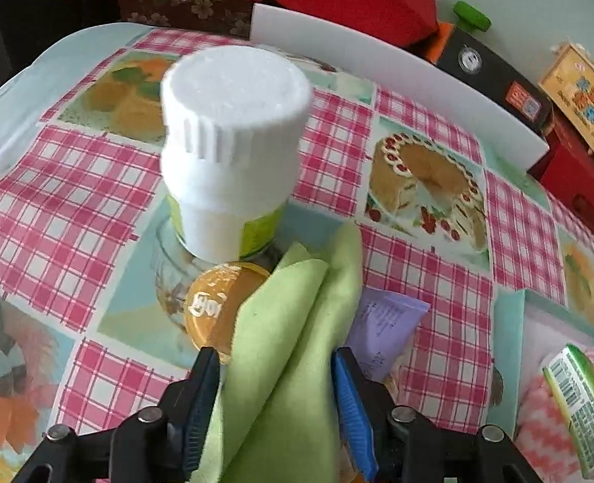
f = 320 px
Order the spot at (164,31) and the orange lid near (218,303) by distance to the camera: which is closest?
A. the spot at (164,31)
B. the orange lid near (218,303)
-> B.
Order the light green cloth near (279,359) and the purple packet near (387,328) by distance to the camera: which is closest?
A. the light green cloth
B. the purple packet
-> A.
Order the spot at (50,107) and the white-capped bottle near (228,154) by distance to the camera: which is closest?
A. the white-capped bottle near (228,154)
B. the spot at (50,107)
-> A.
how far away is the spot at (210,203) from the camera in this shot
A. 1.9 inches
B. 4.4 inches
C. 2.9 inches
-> B.
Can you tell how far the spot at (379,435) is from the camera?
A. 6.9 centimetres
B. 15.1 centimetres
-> A.
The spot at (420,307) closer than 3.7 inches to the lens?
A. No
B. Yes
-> A.
